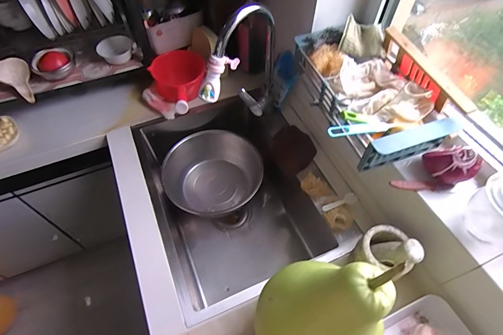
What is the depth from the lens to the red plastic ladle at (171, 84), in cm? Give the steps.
Opposite edges: (173, 50), (173, 117)
Physical size parallel to the image plane ≈ 21.5 cm
Size in the image = 117 - 50 = 67 px
Focal length ≈ 300 px
Depth = focal length * physical size / size in the image = 300 * 21.5 / 67 = 96.3 cm
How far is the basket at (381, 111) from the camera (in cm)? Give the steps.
Opposite edges: (311, 33), (416, 156)
Physical size parallel to the image plane ≈ 36.8 cm
Size in the image = sqrt((416 - 311)^2 + (156 - 33)^2) = 162 px
Depth = focal length * physical size / size in the image = 300 * 36.8 / 162 = 68.1 cm
